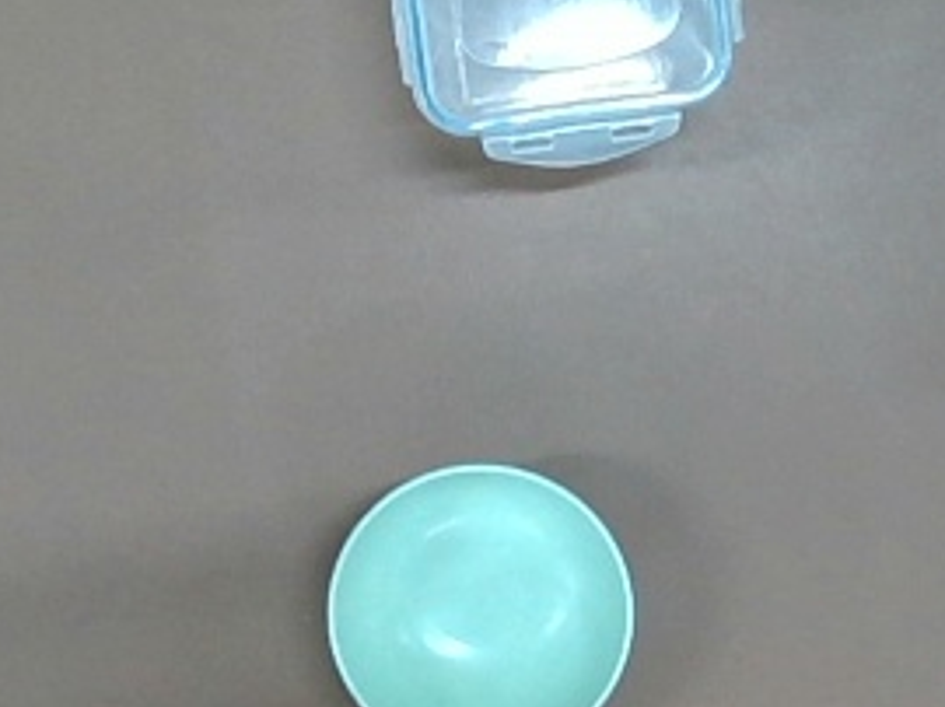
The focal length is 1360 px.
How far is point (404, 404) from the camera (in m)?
0.63
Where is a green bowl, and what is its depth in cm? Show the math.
Location: (481, 589)
Edges: (330, 616), (631, 616)
Span in pixels = 631 - 330 = 301 px
Physical span: about 13.8 cm
Depth = focal length * physical span / span in pixels = 1360 * 13.8 / 301 = 62.4 cm
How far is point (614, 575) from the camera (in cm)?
62.4
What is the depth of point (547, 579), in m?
0.63
